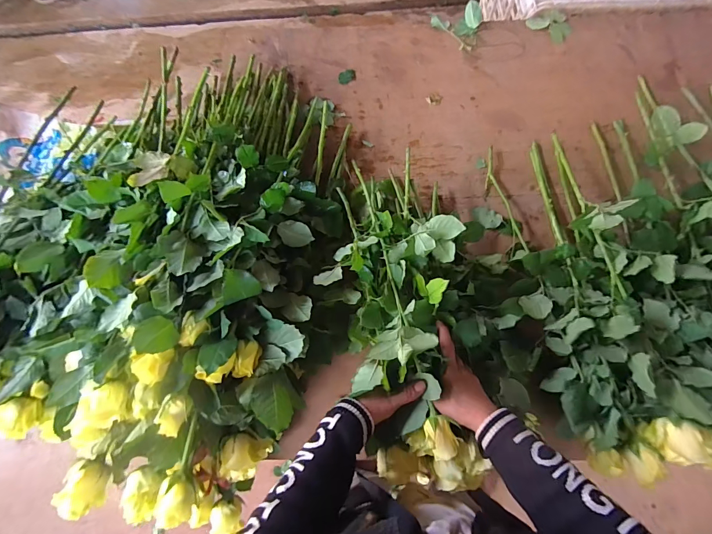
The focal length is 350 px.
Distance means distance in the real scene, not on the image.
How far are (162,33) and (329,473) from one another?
236.9 cm

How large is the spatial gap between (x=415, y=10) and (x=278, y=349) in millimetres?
2320

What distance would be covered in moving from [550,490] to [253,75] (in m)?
0.87

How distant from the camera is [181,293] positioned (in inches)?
18.50

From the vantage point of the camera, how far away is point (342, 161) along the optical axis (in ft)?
2.32

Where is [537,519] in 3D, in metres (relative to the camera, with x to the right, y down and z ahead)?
(0.179, 0.249, 0.348)

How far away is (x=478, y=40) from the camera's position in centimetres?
81.2

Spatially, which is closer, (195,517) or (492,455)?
(492,455)

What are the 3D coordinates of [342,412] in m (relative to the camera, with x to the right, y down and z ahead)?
(-0.017, 0.173, 0.421)

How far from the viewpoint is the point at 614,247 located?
1.858 ft

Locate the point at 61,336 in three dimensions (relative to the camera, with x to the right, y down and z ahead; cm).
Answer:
(-44.2, 10.4, 52.8)

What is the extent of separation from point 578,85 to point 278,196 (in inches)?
27.88

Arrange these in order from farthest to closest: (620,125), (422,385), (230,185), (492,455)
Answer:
(620,125) > (230,185) > (422,385) > (492,455)

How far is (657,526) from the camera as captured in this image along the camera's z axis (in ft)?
3.63

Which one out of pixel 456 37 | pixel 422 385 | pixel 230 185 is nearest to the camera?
pixel 422 385

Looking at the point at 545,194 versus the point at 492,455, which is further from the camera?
the point at 545,194

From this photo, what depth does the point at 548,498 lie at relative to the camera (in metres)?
0.34

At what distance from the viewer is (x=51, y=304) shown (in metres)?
0.53

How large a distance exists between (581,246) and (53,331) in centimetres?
84.7

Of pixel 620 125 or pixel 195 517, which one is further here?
pixel 620 125

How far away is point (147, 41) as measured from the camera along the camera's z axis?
1.94m

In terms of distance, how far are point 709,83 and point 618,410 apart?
757 mm

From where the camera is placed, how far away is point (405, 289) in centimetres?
52.1
